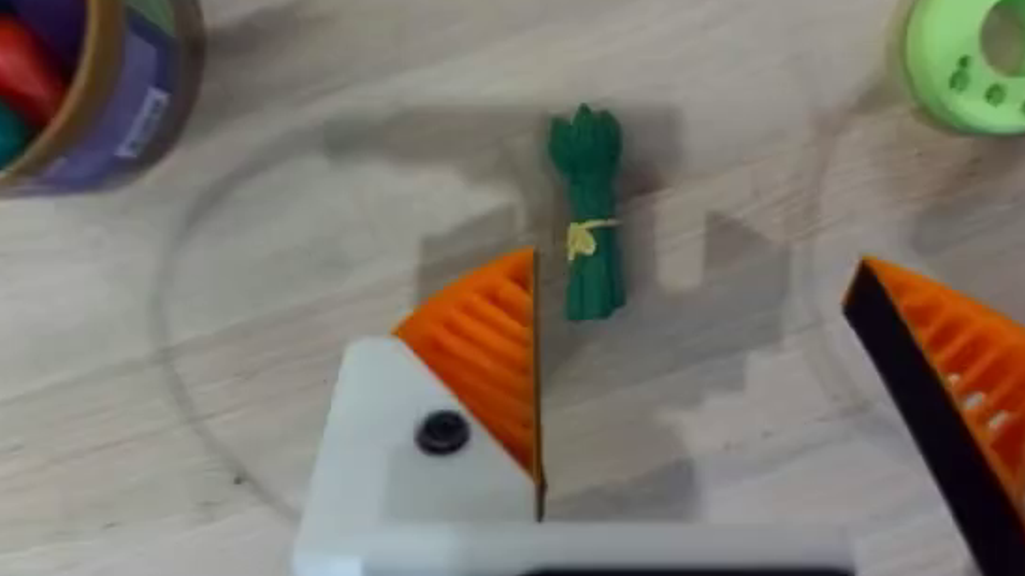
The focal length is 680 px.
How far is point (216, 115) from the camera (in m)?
0.34
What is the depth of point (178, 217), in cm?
33.6
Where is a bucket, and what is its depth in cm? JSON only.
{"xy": [111, 131], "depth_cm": 27.0}
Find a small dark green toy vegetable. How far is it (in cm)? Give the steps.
Position in the image: (584, 139)
Edges: (584, 105), (587, 318)
Size in the image = sqrt((587 - 584)^2 + (318 - 105)^2) = 213 px
Actual size: about 10.2 cm
Depth = focal length * actual size / size in the image = 680 * 10.2 / 213 = 32.6 cm
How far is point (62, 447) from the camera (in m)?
0.33
